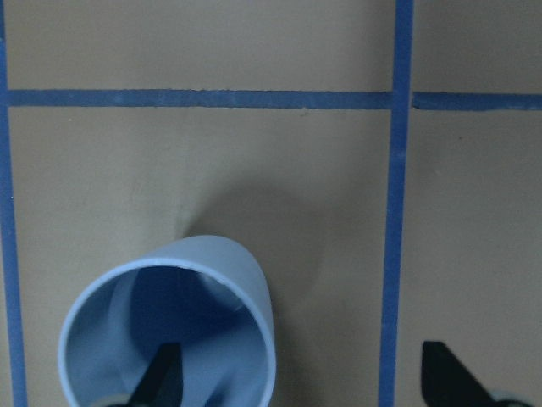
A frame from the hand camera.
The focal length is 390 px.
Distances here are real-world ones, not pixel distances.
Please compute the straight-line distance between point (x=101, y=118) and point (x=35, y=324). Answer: Around 137 millimetres.
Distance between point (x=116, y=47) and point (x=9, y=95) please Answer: Around 71 millimetres.
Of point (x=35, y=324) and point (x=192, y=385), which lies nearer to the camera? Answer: Point (x=192, y=385).
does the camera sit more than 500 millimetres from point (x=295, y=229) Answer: No.
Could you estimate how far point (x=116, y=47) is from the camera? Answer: Around 226 millimetres.
